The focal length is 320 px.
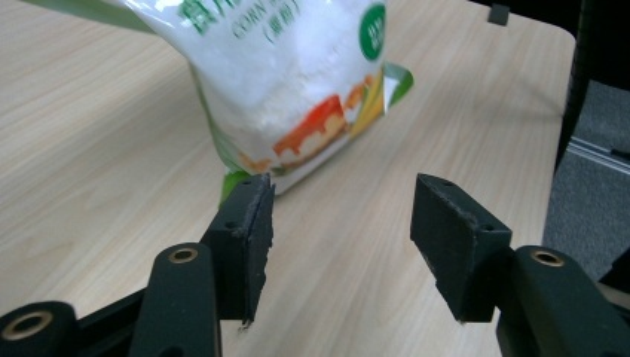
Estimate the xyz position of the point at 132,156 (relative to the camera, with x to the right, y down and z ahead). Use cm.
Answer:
(-12.6, -1.5, 22.3)

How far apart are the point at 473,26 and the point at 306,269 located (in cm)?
33.3

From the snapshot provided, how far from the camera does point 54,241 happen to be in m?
0.184

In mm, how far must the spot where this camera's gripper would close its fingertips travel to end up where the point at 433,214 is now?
33

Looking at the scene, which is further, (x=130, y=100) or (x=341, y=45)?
(x=130, y=100)

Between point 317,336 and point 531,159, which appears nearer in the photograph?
point 317,336

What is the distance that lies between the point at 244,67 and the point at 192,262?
102 mm

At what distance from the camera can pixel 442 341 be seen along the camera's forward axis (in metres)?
0.163

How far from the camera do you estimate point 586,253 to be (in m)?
0.890

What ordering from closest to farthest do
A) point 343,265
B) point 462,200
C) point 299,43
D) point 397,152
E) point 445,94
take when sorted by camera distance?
point 462,200
point 299,43
point 343,265
point 397,152
point 445,94

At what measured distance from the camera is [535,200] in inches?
8.58

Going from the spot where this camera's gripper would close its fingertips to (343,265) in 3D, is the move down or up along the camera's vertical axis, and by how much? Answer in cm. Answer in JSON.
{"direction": "down", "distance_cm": 4.2}

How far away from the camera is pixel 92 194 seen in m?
0.204

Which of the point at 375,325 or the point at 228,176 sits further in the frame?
the point at 228,176

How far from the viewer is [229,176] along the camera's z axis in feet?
0.686

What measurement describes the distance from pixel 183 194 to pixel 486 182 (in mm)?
205

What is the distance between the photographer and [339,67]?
0.171m

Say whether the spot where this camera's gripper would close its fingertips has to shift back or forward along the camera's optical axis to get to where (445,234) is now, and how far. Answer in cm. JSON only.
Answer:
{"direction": "back", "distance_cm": 2.9}

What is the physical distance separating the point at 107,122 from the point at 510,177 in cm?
29.8

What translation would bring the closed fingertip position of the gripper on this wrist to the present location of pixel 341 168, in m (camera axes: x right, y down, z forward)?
(0.008, -0.014, 0.112)

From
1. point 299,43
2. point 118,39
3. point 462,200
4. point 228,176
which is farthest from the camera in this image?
point 118,39

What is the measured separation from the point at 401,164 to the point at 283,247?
10.4 centimetres

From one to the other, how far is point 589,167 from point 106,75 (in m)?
1.362

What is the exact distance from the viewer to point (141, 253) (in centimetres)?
18.2

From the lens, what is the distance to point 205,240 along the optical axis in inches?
2.84

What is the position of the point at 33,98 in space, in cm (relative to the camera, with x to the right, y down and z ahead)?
(-22.2, -6.3, 25.2)

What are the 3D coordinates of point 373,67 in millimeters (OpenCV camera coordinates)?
(34, -65, 187)
